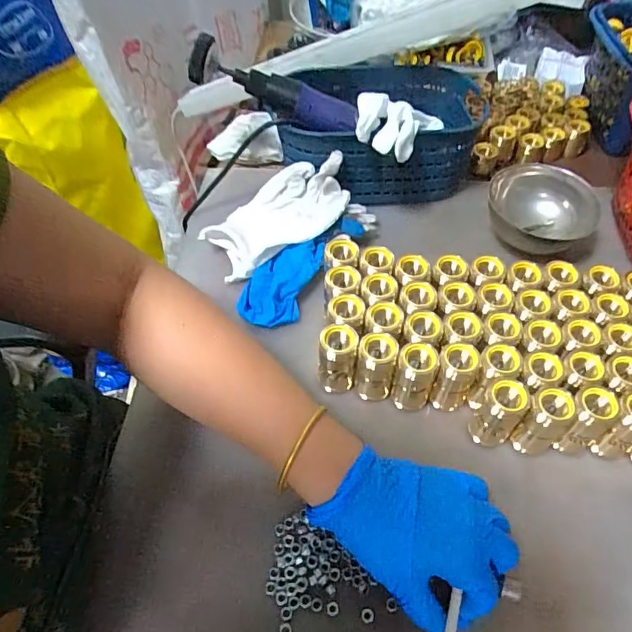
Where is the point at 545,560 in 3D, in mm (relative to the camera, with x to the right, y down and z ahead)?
(162, 174, 324)

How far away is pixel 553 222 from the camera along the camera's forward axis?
54.2cm

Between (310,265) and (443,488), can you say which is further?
(310,265)

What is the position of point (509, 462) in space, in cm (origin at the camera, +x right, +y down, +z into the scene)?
(15.2, 11.6, 36.7)

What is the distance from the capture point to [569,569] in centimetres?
32.2

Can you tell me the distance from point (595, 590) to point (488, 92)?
0.49 metres

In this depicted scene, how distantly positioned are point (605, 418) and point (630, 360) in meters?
0.06

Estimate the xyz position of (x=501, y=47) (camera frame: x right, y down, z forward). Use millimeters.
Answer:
(269, -383, 731)

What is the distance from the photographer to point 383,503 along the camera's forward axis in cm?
29.8

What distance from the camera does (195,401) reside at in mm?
318

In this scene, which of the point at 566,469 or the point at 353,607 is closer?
the point at 353,607

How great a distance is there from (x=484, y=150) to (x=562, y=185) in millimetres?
103

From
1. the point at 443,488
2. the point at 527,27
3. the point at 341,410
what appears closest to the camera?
the point at 443,488

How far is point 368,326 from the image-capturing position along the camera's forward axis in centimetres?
40.0

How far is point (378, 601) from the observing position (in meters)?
0.31

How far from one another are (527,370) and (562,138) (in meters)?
0.37

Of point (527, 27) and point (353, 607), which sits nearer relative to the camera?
point (353, 607)

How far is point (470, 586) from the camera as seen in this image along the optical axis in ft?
0.94

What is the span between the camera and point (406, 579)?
29.0 cm

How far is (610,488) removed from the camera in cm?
35.2

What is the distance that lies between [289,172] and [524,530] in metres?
0.40

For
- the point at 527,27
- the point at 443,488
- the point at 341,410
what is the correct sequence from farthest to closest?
the point at 527,27
the point at 341,410
the point at 443,488

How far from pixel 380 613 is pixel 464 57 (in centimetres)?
71.6
